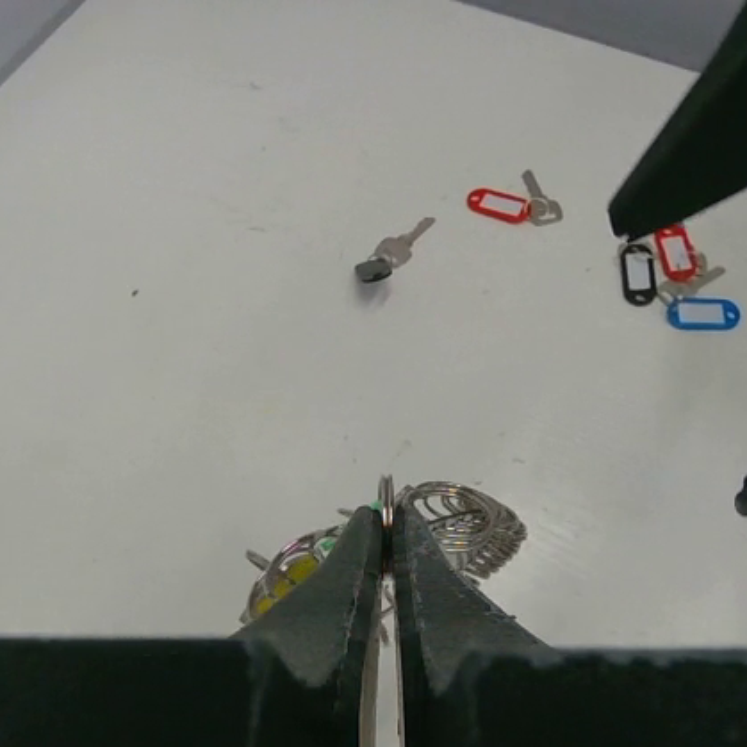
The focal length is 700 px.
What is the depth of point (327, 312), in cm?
48.6
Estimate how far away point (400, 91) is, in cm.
57.0
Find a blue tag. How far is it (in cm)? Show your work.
Position in the image: (696, 312)
Opposite edges: (667, 314), (740, 314)
Size in pixels = 740 - 667 = 73 px
Physical size ≈ 5.0 cm
Depth = focal length · physical size / size in pixels = 700 · 5.0 / 73 = 47.9 cm
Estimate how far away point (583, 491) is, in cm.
42.6
